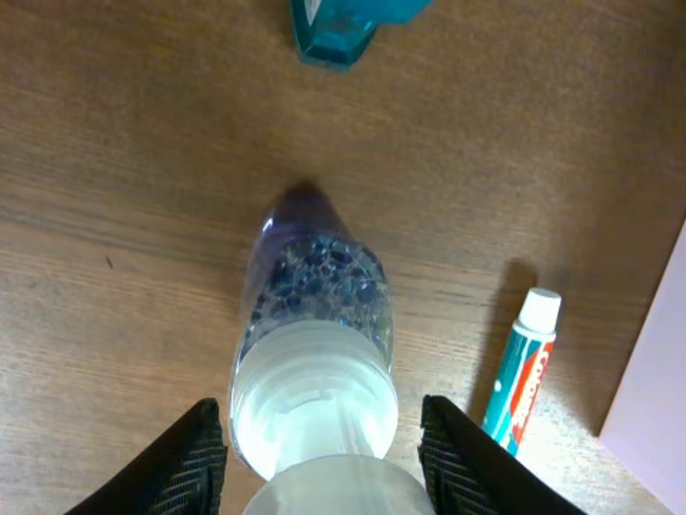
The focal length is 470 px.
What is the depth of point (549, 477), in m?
0.29
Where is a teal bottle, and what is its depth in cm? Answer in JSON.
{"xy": [323, 36], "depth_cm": 16.6}
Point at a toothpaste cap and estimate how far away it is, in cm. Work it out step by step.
Pixel: (540, 309)
Edge pixels: (534, 331), (547, 290)
Apparent size = √((547 - 534)² + (331 - 290)²) = 43 px
Physical size ≈ 2.2 cm
Distance from the camera = focal length × physical size / apparent size = 470 × 2.2 / 43 = 24.0 cm
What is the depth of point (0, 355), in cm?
22.5
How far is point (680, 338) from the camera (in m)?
0.24
